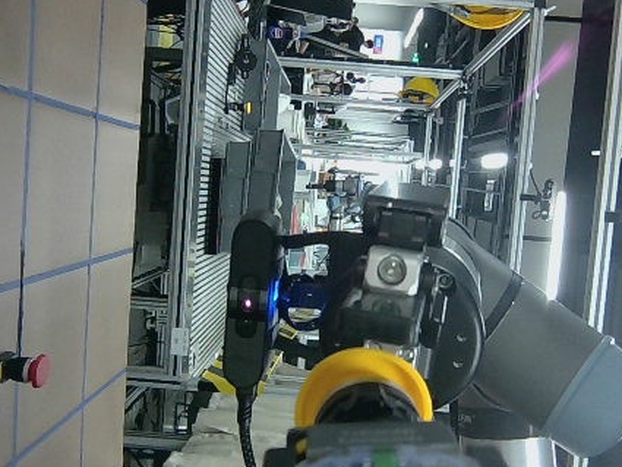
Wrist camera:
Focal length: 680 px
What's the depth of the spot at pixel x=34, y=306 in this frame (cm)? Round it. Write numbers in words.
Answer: Ninety-three centimetres.
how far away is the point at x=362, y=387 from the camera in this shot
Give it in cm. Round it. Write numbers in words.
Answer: Eighteen centimetres.
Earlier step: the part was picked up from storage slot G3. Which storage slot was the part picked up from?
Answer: The part was picked up from storage slot G3.
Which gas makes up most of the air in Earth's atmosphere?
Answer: Nitrogen makes up most of the air in Earth's atmosphere.
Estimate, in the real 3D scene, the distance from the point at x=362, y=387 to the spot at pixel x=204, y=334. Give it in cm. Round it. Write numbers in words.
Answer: Two hundred ten centimetres.
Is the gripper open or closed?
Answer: Can't tell; no gripper fingers are clearly visible.
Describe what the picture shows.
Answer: A grey robot arm with a dark camera-like device and a yellow ring stands in a cluttered workshop with metal frames, a slatted conveyor and a tan panel marked with blue lines.
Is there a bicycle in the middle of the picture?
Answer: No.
